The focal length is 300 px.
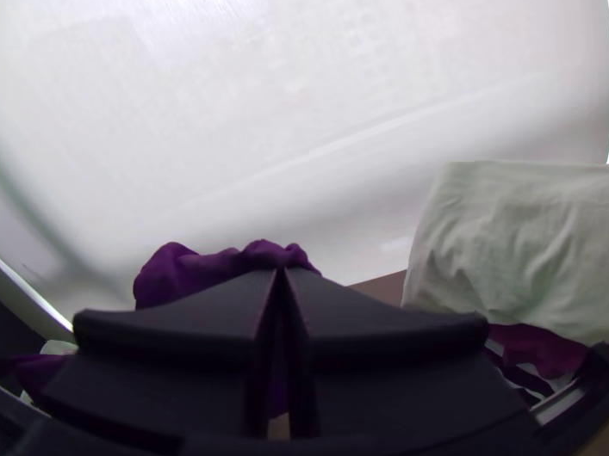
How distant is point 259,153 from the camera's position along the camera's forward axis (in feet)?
1.431

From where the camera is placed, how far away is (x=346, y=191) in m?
0.490

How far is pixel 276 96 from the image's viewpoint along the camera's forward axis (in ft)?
1.241

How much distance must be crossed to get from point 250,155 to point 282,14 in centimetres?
21.7

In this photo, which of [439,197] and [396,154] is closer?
[439,197]

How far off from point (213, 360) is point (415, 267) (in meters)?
0.277

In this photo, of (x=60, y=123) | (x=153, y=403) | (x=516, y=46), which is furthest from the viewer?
(x=60, y=123)

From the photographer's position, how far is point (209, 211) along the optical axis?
0.509 m

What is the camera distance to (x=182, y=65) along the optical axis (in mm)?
335

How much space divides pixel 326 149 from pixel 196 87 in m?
0.214

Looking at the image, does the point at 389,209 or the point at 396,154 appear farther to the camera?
the point at 389,209

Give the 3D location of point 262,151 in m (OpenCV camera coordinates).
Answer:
(-0.064, -0.115, 0.435)

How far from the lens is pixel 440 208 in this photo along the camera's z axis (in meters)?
0.284

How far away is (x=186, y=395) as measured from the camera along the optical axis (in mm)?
34

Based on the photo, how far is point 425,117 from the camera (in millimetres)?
407

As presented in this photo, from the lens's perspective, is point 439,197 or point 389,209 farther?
point 389,209

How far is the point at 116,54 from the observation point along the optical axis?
1.008 feet

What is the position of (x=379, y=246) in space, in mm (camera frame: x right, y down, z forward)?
(143, 37, 552)

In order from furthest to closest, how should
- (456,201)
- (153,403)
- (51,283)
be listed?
(51,283)
(456,201)
(153,403)

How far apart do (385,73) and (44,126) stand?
1.971ft

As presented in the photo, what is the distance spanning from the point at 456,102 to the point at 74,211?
2.523 ft

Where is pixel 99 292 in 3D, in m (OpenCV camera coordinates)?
(-0.597, 0.213, 0.710)

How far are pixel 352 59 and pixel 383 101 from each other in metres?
0.079
